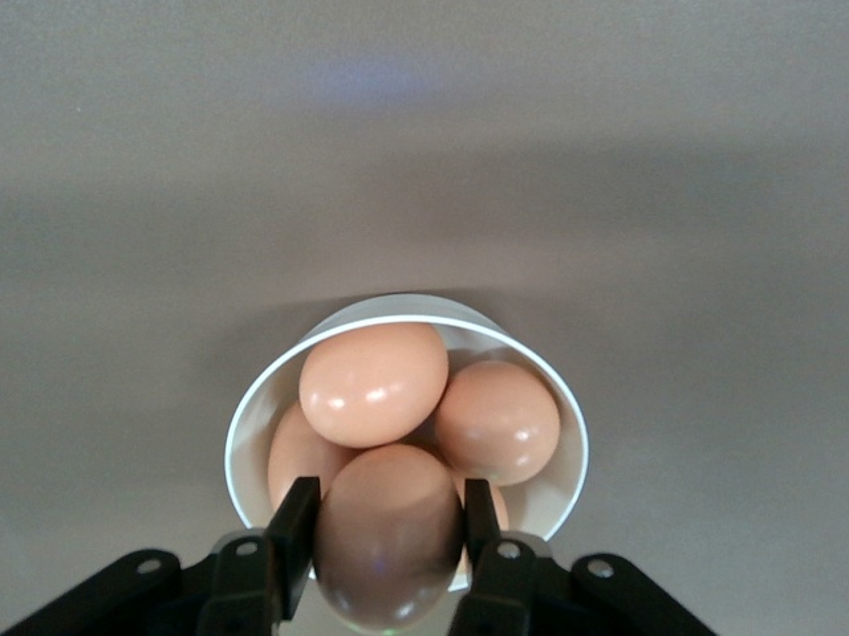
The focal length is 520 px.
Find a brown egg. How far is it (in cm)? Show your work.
Position in the image: (373, 380)
Edges: (301, 403), (448, 367)
Size in pixels = sqrt((448 - 301)**2 + (403 - 367)**2) = 151 px
Actual size ~ 4.8 cm
Distance = focal length * actual size / size in pixels = 520 * 4.8 / 151 = 16.5 cm
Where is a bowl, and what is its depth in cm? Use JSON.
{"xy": [540, 502], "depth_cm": 18.7}
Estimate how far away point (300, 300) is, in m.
0.190
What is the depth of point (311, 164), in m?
0.168
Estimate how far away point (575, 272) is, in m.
0.190
